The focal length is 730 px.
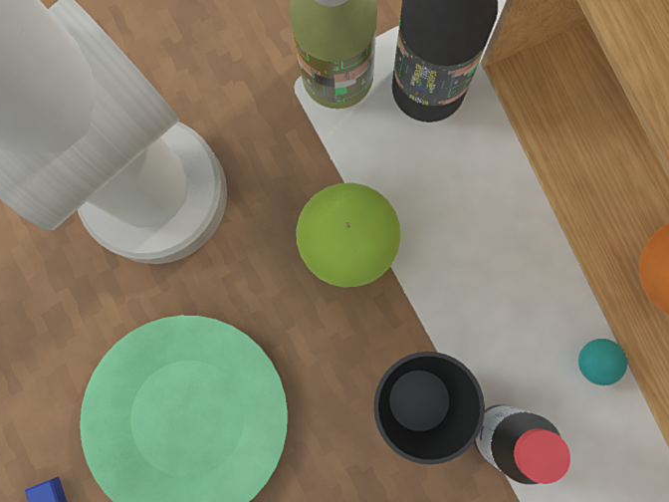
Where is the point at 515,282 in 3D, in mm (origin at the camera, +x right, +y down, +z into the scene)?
(140, 24, 565)

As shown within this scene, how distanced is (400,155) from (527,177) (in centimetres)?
10.2

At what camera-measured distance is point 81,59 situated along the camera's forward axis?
1.118 ft

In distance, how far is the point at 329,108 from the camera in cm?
58.9

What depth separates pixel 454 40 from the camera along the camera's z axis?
0.441m

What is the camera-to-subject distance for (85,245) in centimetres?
58.0

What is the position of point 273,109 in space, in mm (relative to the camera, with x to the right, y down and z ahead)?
(-49, -115, 591)

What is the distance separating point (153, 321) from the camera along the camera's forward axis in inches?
21.79

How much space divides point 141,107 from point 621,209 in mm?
377

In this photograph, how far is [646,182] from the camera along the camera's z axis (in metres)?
0.566

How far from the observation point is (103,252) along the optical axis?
0.579 meters

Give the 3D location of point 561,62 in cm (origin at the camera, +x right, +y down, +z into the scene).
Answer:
(18.3, -15.1, 58.2)

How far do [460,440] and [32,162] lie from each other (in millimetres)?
313

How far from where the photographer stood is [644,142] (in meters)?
0.571

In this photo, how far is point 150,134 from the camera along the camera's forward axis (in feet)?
1.269

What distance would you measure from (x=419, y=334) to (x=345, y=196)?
12.8cm
